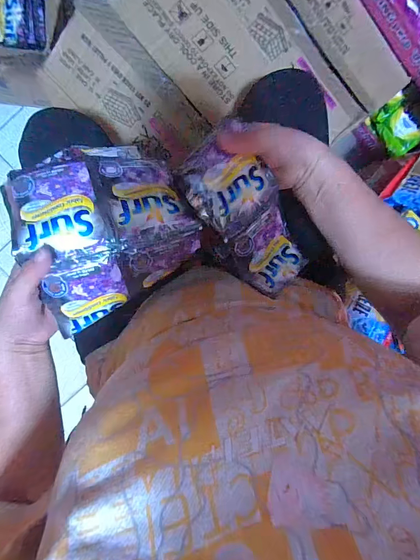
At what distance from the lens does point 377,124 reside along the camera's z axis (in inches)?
29.24

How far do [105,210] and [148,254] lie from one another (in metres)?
0.061

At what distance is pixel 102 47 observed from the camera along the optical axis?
479 mm

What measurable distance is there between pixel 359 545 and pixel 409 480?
0.125 ft

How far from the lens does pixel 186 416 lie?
0.632 feet

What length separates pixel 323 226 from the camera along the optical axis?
1.185 feet

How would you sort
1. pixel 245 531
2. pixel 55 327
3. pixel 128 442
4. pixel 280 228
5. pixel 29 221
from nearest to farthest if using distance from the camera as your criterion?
pixel 245 531 < pixel 128 442 < pixel 29 221 < pixel 55 327 < pixel 280 228

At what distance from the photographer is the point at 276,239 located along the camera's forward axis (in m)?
0.387

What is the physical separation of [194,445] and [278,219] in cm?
27.2

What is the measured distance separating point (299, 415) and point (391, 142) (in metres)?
0.760

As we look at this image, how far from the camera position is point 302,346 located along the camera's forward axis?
0.212 meters

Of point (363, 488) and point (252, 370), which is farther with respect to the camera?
point (252, 370)

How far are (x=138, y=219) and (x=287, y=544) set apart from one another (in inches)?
10.53

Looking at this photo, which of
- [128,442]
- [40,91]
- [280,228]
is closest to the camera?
[128,442]

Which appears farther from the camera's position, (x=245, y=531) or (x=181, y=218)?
(x=181, y=218)

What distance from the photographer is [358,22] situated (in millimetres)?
550

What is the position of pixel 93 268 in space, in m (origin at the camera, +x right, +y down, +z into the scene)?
(-0.117, -0.012, 0.317)

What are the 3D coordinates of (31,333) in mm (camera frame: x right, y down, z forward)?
(-186, 56, 329)

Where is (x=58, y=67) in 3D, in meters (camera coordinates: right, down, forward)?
(-0.245, -0.343, 0.499)

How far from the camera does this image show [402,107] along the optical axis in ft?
2.279

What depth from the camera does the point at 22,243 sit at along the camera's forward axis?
0.951ft

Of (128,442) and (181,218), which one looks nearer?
(128,442)

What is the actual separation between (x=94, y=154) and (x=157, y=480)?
1.035 feet
